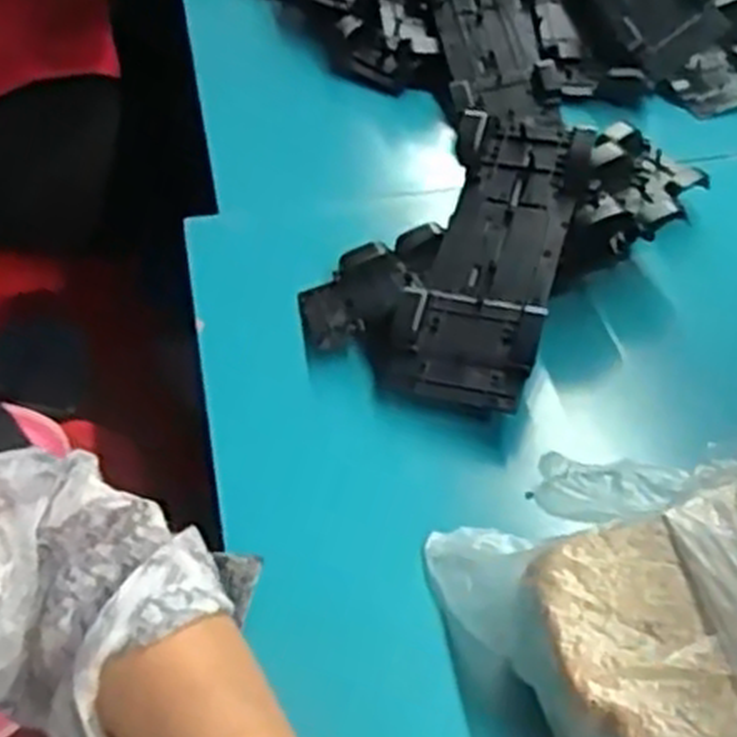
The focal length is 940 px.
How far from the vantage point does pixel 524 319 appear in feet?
1.629

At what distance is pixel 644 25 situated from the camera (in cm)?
74.8

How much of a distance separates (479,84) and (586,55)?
11.4cm

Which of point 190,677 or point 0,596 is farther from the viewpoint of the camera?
point 0,596

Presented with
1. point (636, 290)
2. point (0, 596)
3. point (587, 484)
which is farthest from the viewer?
point (636, 290)

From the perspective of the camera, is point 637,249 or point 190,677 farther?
point 637,249

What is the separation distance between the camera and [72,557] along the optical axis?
36.6 centimetres

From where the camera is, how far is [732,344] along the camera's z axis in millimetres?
553

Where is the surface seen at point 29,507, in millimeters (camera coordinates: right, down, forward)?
(-125, 54, 376)

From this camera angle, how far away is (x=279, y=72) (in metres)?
0.812

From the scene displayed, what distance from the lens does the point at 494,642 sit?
0.393 m

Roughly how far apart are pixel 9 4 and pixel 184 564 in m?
0.806

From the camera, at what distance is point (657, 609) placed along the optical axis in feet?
1.115

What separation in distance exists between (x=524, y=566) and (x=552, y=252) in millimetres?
220

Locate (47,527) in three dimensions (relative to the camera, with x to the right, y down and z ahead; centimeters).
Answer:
(-11.8, 6.1, 37.5)

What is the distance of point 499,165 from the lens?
565mm

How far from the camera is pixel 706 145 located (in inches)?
27.33

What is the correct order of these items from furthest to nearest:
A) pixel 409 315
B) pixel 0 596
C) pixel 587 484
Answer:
pixel 409 315, pixel 587 484, pixel 0 596

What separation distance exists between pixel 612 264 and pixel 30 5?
690 mm

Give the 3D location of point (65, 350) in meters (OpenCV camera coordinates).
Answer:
(-0.332, -0.016, 1.126)

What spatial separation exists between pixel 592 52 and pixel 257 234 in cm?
34.4

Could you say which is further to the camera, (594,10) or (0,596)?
(594,10)

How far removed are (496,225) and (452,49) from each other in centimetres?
26.7
